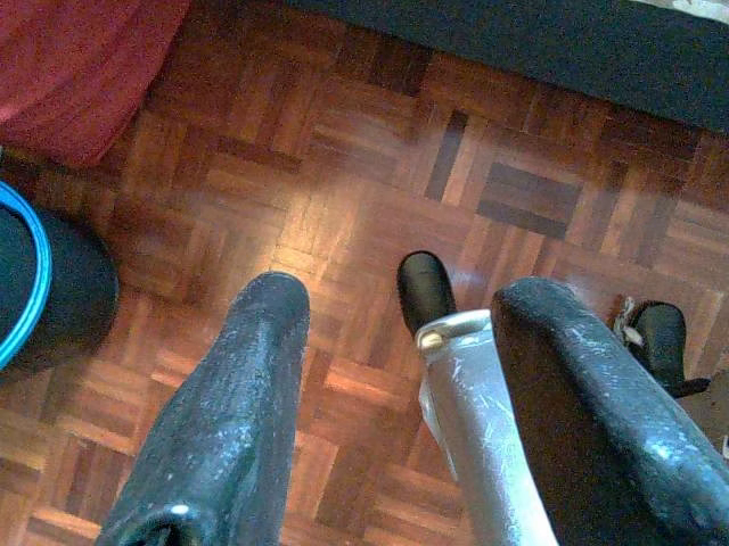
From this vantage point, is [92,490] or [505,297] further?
[92,490]

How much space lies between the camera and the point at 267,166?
0.670 metres

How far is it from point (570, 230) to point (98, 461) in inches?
31.25

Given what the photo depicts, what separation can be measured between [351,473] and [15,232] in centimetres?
53.4

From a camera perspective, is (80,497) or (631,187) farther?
(80,497)

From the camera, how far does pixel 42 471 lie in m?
0.727

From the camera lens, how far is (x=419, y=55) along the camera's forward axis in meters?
0.642

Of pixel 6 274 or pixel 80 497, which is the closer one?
pixel 6 274

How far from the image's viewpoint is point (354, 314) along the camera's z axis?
0.674 meters

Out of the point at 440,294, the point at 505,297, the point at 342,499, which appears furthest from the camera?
the point at 342,499

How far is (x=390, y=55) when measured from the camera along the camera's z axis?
0.645 meters

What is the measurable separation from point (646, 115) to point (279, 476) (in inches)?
28.66

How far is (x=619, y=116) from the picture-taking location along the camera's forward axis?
24.82 inches

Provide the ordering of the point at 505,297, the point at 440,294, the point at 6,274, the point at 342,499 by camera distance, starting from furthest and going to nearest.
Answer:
the point at 342,499
the point at 440,294
the point at 6,274
the point at 505,297

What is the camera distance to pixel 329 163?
662mm

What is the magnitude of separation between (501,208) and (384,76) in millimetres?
248

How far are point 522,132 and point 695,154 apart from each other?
0.236m

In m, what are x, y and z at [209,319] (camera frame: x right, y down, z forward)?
(-0.239, 0.072, 0.691)

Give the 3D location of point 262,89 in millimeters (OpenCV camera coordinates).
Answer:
(-152, -262, 662)

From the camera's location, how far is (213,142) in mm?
673

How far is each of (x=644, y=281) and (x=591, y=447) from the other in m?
0.679

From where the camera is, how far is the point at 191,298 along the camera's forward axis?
0.691 m

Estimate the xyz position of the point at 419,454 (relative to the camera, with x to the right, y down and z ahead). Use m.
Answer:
(0.076, 0.272, 0.682)
